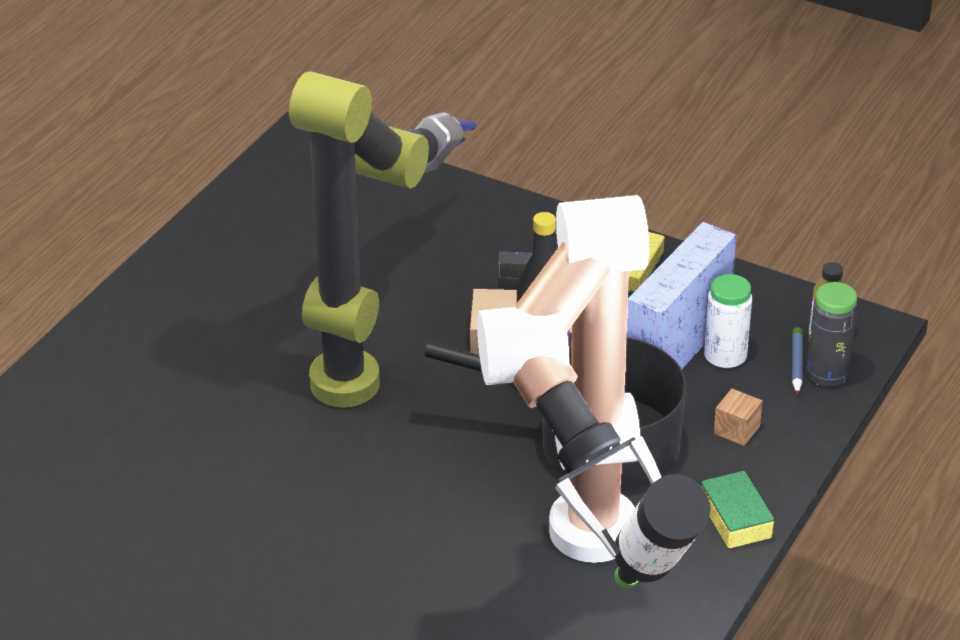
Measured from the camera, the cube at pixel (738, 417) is 10.6 ft away.
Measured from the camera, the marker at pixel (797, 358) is 11.1 ft away.
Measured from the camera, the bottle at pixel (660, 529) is 8.4 ft away.
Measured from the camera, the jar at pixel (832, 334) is 10.8 ft away.
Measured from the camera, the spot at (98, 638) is 9.8 ft away.
